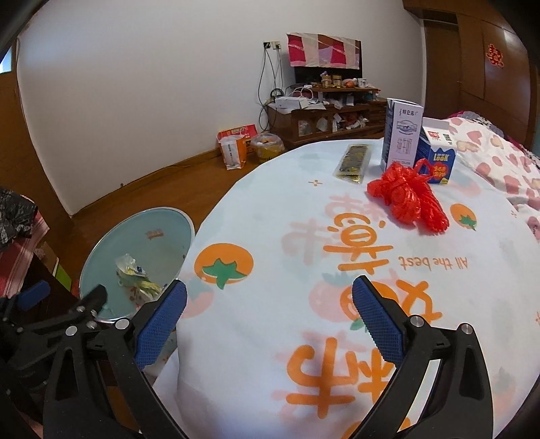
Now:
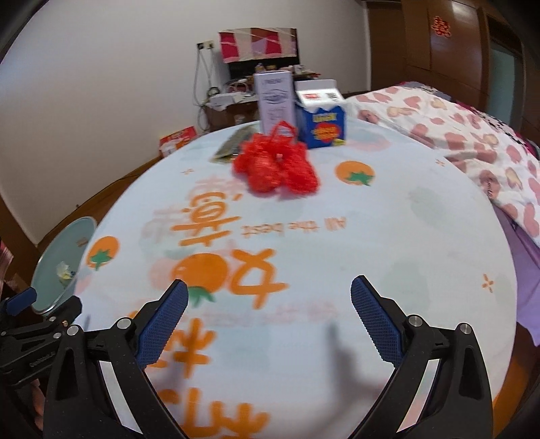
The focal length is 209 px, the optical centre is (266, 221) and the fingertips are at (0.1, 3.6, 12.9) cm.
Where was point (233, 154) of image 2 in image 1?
[360, 175]
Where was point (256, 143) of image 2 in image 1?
[400, 174]
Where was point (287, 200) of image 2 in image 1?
[425, 235]
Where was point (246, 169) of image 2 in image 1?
[388, 196]
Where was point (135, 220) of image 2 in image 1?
[265, 230]
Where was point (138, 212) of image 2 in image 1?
[265, 219]
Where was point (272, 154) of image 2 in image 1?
[413, 188]
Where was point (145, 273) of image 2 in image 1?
[305, 300]
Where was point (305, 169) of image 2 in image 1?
[440, 209]
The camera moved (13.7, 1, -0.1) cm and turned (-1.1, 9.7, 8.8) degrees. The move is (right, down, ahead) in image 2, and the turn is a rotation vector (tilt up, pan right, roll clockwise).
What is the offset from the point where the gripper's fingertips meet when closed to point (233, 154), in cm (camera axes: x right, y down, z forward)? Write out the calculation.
Same point in image 1: (360, 175)
Lens distortion: too large to triangulate
Depth: about 32.9 cm
Right of the camera: about -5.5 cm
Down from the camera: about -11.0 cm
From the fingertips = (right, down, depth) - fingertips = (-5.5, -11.0, 32.9) - (0.1, 3.6, 12.9) = (-5.6, -14.6, 20.0) cm
Between the fingers? no
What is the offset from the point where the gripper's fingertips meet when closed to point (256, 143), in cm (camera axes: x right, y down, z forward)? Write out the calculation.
Same point in image 1: (400, 174)
Lens distortion: too large to triangulate
Depth: about 25.5 cm
Right of the camera: about -1.4 cm
Down from the camera: about -10.0 cm
From the fingertips = (right, down, depth) - fingertips = (-1.4, -10.0, 25.5) - (0.1, 3.6, 12.9) = (-1.5, -13.6, 12.6) cm
Between the fingers? no
